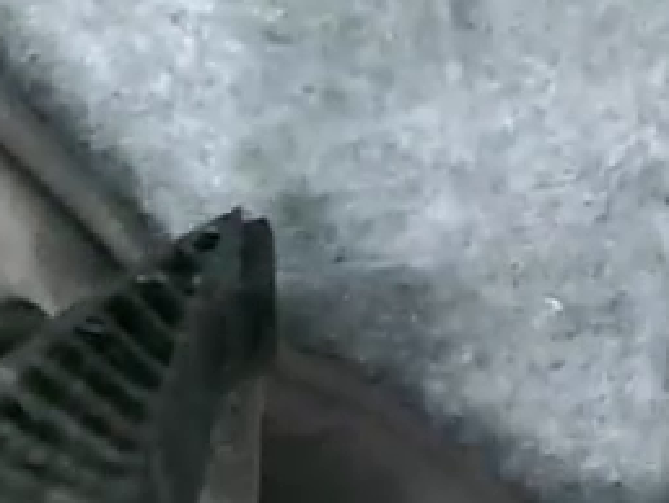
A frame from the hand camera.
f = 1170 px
Operator: Is the distance from the camera to the point at (527,115) greater than the distance to the point at (618,442)? (yes/no)
Robot: No
Operator: hey which is further back, the point at (338,177) or the point at (416,408)
Answer in a sentence.
Robot: Out of the point at (338,177) and the point at (416,408), the one further from the camera is the point at (416,408).
Operator: The point at (35,483) or the point at (431,418): which one is nearer the camera? Answer in a sentence.
Robot: Between the point at (35,483) and the point at (431,418), the lens is nearest to the point at (35,483).
Operator: How far does the point at (387,268) lie from the point of view of this shot? Answer in a sentence.
Robot: The distance between the camera and the point at (387,268) comes out to 134 mm.
Operator: Please compute the straight-line distance between the point at (416,408) and the point at (527,115). Answer in a sentence.
Robot: A straight line from the point at (416,408) to the point at (527,115) would be 43 mm long.
Operator: Please compute the straight-line distance between the point at (387,268) and the point at (35,483). Reply in plain English.
Robot: Straight-line distance, the point at (387,268) to the point at (35,483): 52 mm.
